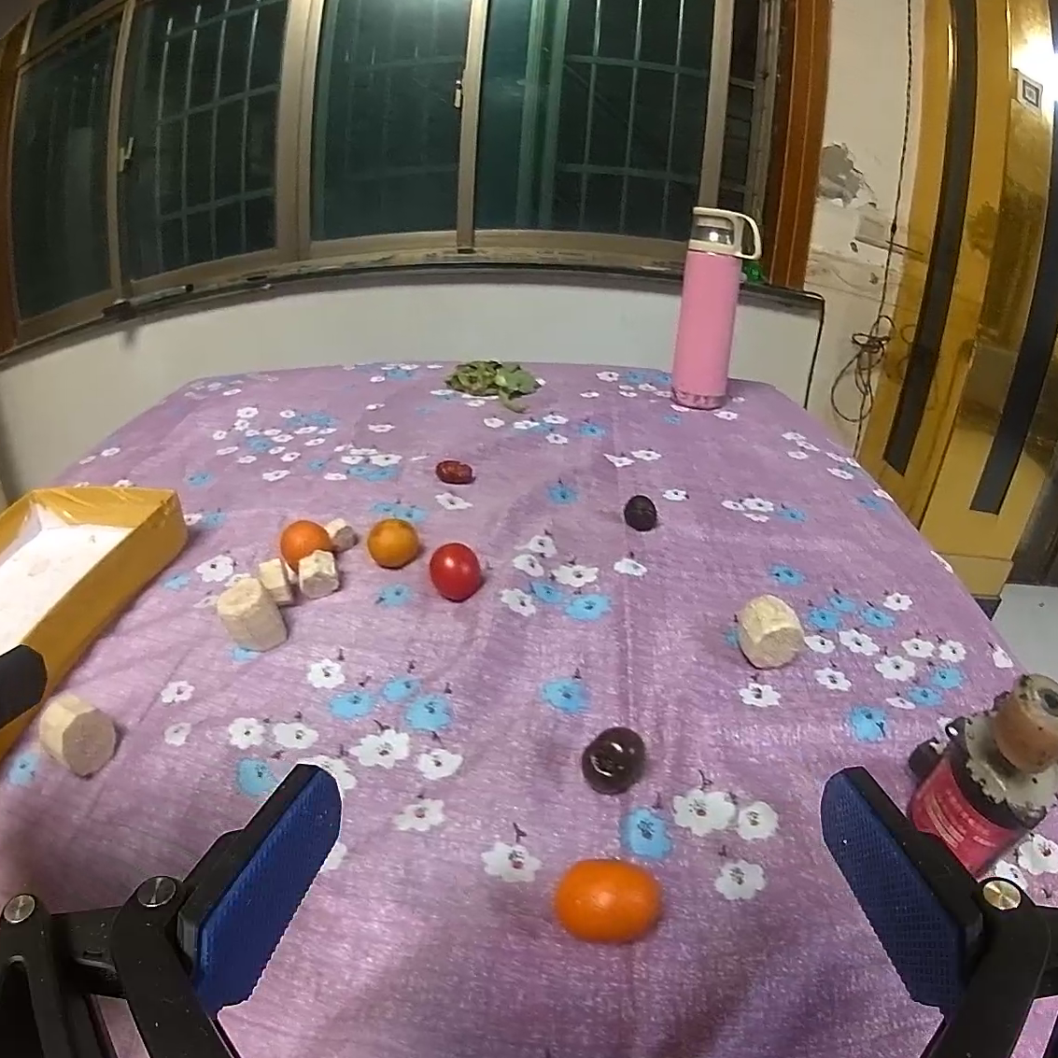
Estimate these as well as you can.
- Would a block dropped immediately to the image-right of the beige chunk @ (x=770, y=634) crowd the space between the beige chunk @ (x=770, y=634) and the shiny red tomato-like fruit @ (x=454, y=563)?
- no
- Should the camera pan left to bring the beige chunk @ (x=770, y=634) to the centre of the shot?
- no
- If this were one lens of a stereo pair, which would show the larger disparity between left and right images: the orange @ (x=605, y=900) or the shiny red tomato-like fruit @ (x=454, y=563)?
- the orange
